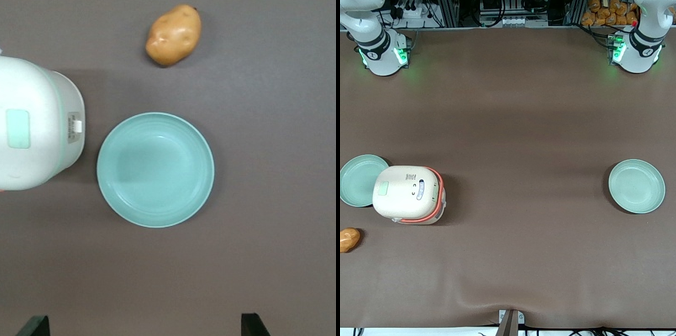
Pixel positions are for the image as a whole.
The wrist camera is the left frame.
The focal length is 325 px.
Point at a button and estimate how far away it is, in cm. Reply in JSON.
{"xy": [18, 129], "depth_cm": 37.4}
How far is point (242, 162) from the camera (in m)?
0.565
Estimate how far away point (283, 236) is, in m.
0.599
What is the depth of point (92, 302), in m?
0.647
